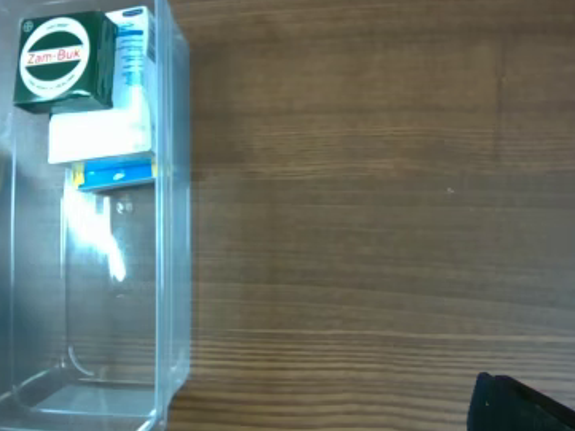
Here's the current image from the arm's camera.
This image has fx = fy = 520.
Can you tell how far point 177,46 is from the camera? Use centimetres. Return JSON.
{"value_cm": 37.9}
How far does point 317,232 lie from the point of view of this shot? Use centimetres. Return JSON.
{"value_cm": 40.9}
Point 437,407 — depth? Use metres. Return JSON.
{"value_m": 0.395}
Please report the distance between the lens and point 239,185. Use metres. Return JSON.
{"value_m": 0.416}
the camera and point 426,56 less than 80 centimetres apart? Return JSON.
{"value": true}
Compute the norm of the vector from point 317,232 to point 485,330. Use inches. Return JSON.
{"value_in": 5.5}
